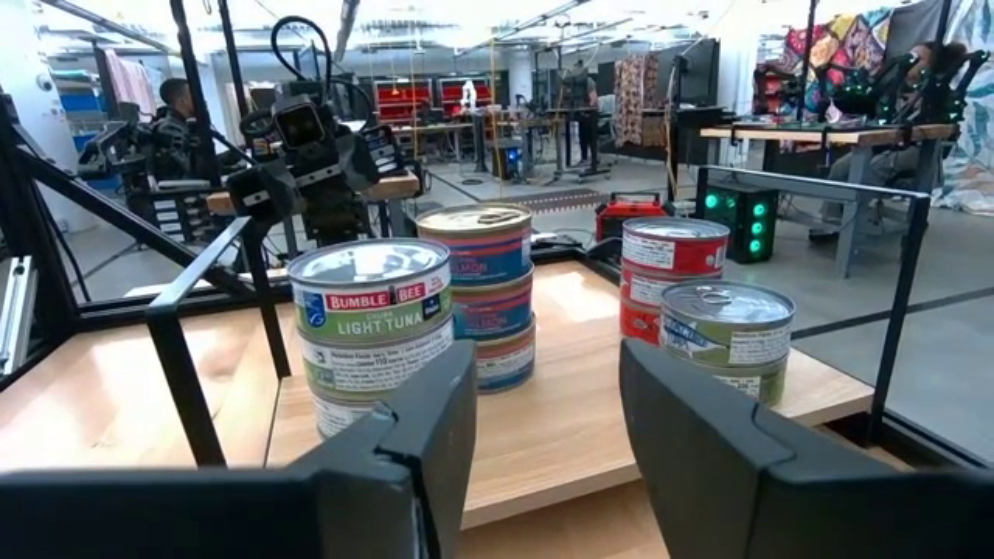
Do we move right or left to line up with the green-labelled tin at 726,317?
right
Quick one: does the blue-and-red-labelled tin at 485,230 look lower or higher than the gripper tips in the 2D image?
higher
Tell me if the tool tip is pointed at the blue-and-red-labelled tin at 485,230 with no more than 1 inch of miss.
no
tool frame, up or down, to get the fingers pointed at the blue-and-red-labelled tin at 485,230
down
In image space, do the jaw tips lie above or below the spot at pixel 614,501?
above
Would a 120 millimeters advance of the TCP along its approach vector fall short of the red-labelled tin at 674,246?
yes
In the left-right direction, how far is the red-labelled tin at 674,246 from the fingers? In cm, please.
right by 14 centimeters
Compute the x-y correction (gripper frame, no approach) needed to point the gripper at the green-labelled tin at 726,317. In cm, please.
right by 14 centimeters, then down by 8 centimeters
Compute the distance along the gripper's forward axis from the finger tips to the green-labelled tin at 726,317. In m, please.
0.20 meters
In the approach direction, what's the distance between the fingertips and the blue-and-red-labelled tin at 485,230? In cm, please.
24 centimeters
